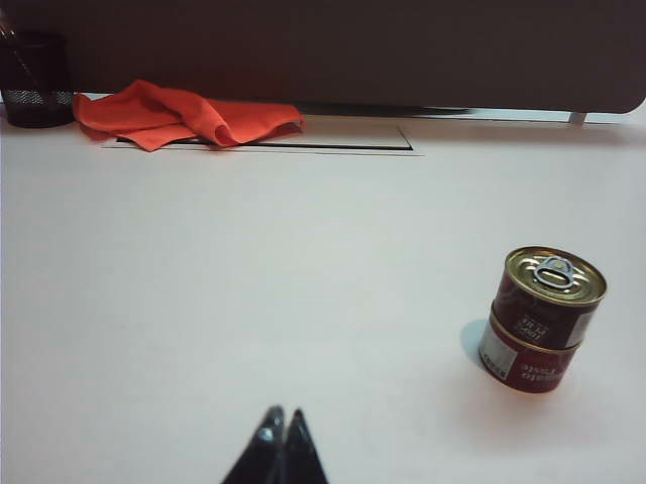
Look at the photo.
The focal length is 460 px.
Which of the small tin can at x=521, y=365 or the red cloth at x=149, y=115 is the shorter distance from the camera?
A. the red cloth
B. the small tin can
B.

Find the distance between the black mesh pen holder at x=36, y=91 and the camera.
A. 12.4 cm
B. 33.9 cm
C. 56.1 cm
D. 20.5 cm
C.

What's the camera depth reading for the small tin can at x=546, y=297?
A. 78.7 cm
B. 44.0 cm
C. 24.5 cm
C.

